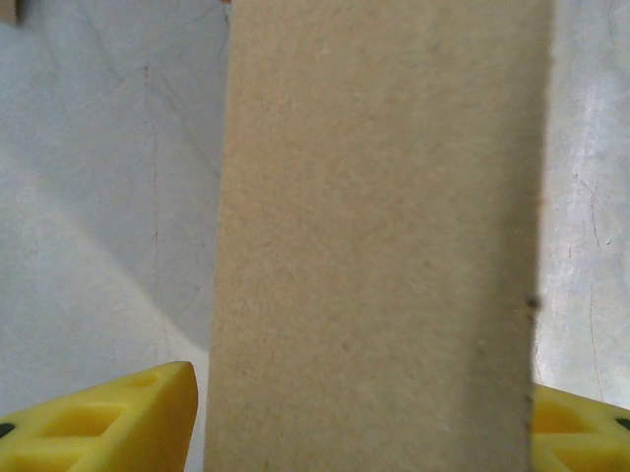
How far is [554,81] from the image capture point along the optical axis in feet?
0.590

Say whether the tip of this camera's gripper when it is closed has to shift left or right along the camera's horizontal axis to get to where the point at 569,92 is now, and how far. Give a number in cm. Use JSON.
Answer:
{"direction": "right", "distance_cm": 12.1}

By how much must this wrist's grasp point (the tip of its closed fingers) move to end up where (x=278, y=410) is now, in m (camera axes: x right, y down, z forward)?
(-0.008, 0.007, 0.001)

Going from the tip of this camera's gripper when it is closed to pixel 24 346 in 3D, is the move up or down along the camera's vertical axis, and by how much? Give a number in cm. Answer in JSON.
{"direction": "down", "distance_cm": 3.1}

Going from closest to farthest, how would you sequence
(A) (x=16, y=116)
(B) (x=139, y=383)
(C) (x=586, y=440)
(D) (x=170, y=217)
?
(C) (x=586, y=440) < (B) (x=139, y=383) < (D) (x=170, y=217) < (A) (x=16, y=116)

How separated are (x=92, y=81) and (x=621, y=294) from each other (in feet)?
0.982

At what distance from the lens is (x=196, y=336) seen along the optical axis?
20.9 centimetres

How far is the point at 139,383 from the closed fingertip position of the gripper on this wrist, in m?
0.039

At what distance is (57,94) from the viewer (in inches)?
9.12

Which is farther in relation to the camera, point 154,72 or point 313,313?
point 154,72

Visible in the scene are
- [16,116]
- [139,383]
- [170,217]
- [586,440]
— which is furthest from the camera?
[16,116]

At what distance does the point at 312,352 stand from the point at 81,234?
19.2 cm

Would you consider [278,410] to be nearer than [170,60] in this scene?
Yes

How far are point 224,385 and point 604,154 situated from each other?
19.0cm

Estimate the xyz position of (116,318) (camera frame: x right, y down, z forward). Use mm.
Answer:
(-110, 46, 219)

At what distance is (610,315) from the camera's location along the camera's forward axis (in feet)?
0.565

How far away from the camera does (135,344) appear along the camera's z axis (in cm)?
21.6

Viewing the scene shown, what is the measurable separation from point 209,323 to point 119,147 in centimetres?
11.4

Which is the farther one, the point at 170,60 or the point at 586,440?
the point at 170,60

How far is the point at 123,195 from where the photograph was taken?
0.724 feet

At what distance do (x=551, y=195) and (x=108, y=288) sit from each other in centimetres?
23.7

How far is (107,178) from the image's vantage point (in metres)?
0.223

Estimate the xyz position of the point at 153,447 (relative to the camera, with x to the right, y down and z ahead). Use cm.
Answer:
(-2.8, 3.8, 7.0)

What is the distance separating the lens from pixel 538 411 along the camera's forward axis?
0.071 m

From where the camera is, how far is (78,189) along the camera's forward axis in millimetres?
227

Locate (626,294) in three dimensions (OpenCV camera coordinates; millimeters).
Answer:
(142, 26, 171)
